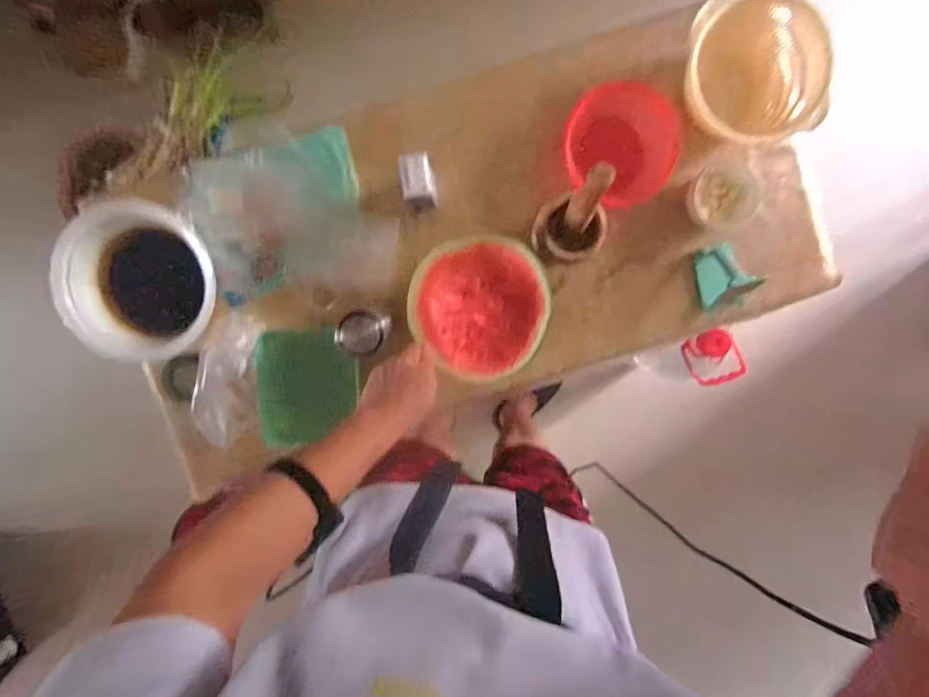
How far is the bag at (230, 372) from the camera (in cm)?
74.7
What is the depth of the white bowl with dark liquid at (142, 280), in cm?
77.8
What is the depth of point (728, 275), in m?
0.749
